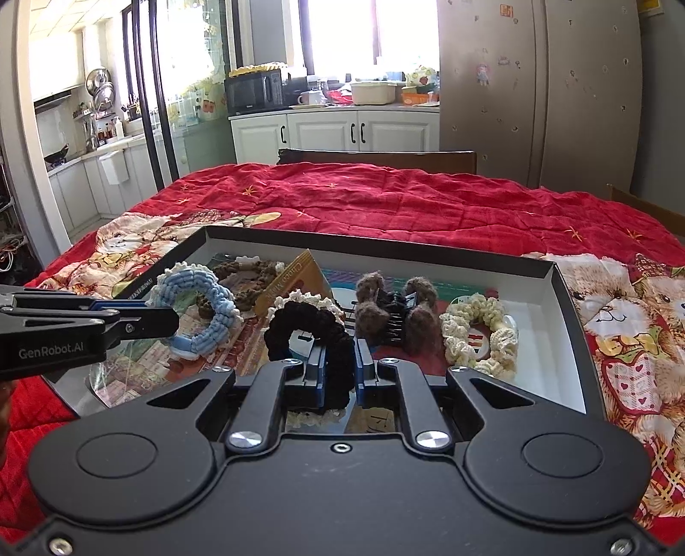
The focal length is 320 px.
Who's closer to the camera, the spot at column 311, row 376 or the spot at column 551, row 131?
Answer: the spot at column 311, row 376
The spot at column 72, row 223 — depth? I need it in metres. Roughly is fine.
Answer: roughly 2.6m
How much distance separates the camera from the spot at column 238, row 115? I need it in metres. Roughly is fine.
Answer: roughly 1.9m
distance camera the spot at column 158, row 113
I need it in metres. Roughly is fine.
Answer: roughly 1.5m
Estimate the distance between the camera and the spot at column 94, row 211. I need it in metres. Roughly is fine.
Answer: roughly 2.9m
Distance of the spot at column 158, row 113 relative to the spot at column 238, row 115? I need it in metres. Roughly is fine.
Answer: roughly 0.6m
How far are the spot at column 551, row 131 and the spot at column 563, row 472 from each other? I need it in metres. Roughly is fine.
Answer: roughly 1.4m
